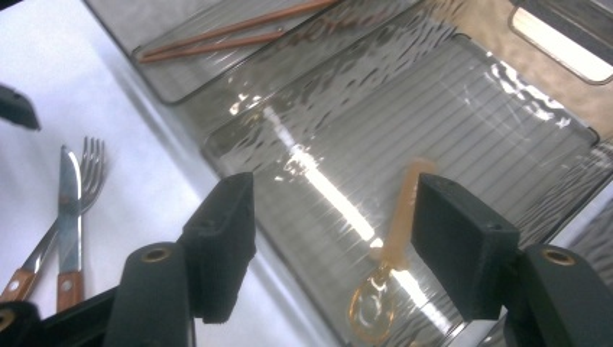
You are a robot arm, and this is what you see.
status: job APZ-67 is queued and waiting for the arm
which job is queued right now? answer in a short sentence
job APZ-67 is queued.

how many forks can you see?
there's one fork.

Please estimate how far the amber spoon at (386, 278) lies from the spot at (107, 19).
305 mm

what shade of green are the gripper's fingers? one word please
black

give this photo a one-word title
cutlery

